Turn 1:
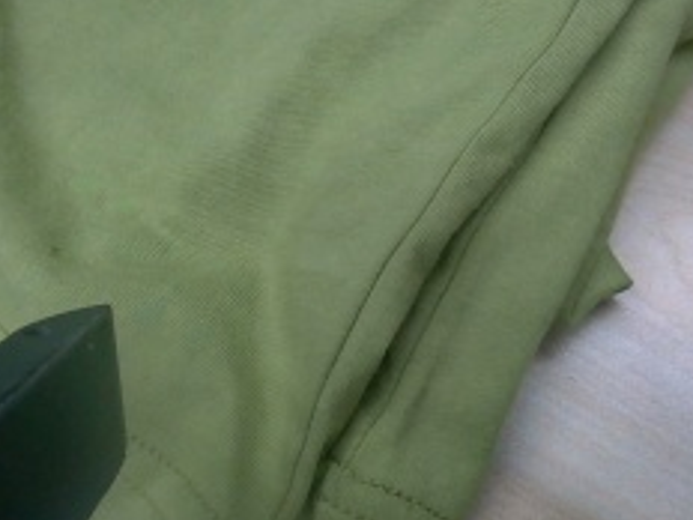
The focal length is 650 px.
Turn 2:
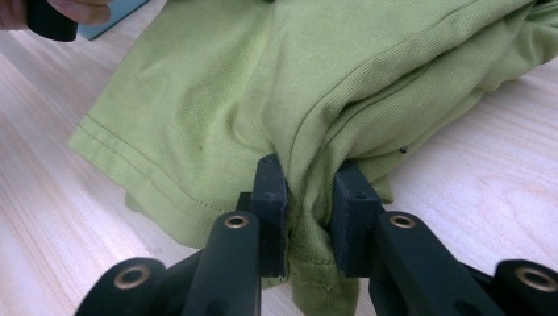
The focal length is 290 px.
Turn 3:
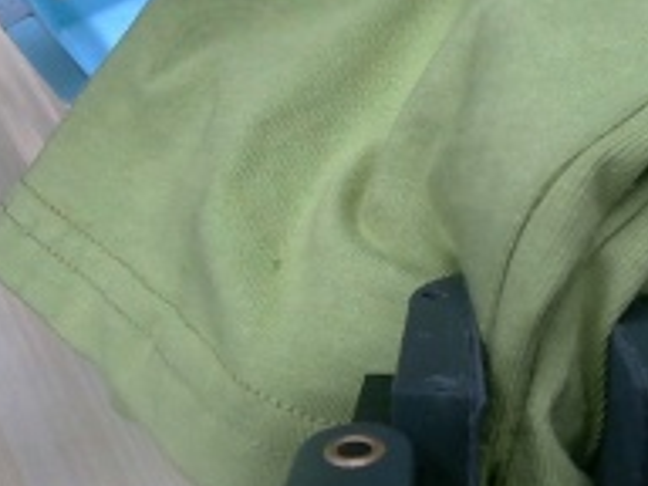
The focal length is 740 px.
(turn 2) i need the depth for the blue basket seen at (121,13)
Approximately 269 millimetres.
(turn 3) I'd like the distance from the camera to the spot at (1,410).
Approximately 275 millimetres.
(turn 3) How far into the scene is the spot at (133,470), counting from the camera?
Approximately 245 millimetres.
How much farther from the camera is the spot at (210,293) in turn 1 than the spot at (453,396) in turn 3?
58 millimetres.
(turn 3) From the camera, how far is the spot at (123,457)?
Approximately 249 millimetres.
